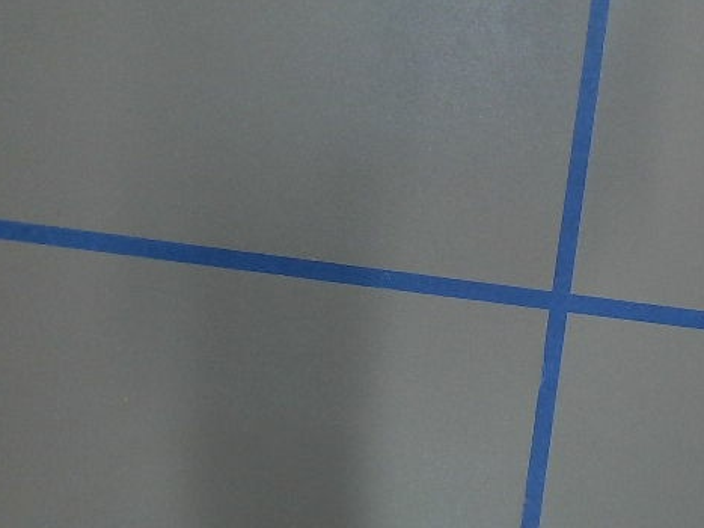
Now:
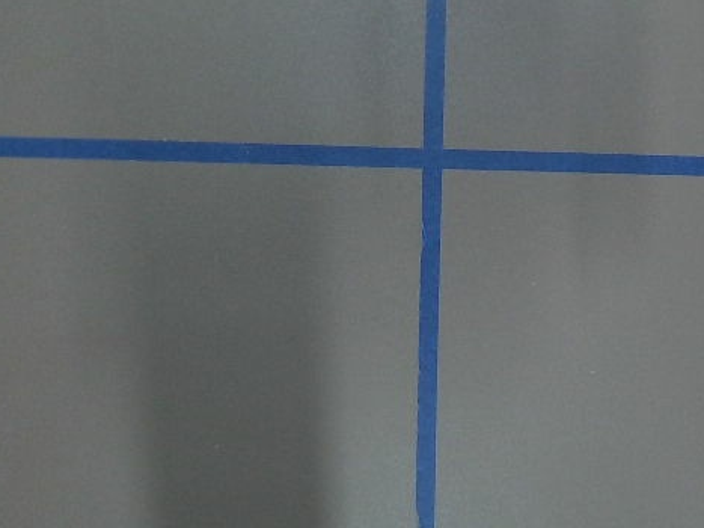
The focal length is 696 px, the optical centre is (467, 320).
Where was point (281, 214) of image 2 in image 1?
[412, 340]
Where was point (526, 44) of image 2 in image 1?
[658, 204]
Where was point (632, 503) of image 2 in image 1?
out of view
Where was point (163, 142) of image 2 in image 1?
[310, 262]
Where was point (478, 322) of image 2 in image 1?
[585, 459]
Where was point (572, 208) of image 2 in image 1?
[684, 361]
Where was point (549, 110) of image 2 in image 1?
[673, 267]
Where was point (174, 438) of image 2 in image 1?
out of view
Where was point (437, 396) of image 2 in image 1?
[539, 526]
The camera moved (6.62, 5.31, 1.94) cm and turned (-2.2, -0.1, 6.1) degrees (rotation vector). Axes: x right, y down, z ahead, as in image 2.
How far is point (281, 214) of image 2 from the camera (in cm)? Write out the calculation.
Match in image 1: (412, 340)
Lens distortion: small
With the camera's turn undone = (412, 340) rotated by (2.2, 0.1, -6.1) degrees = (414, 319)
Disparity in x = 414 - 281 = 133 px
Pixels from centre = 414 - 467 = -53 px
Depth = (focal length × move right - pixels from centre × move ahead) / disparity = (696 × 6.62 - (-53) × 1.94) / 133 = (4607.52 - (-102.82)) / 133 = 4710.34 / 133 = 35.4 cm
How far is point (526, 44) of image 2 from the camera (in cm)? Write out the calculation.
Match in image 1: (658, 204)
Lens distortion: small
With the camera's turn undone = (658, 204) rotated by (2.2, 0.1, -6.1) degrees = (646, 156)
Disparity in x = 646 - 526 = 120 px
Pixels from centre = 646 - 467 = 179 px
Depth = (focal length × move right - pixels from centre × move ahead) / disparity = (696 × 6.62 - 179 × 1.94) / 120 = (4607.52 - 347.26) / 120 = 4260.26 / 120 = 35.5 cm
